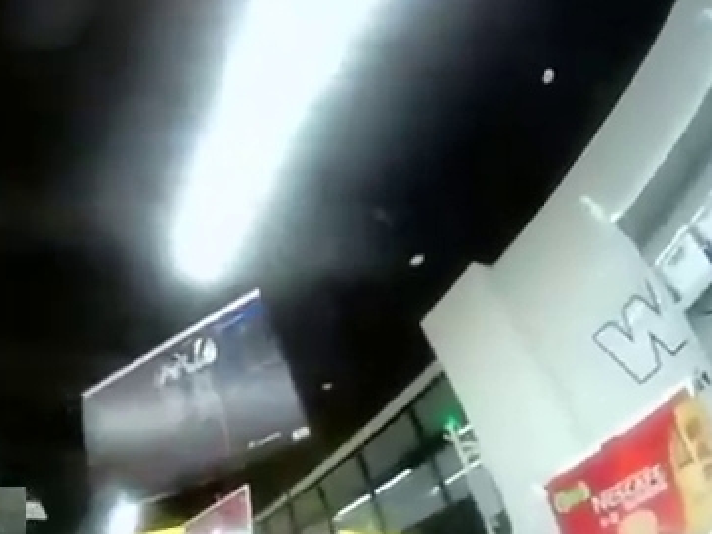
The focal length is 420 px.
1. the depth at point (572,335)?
approximately 257.1 cm
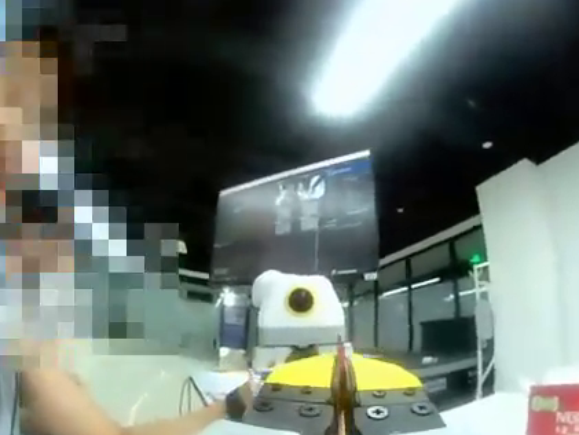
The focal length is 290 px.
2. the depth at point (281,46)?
approximately 172.7 cm
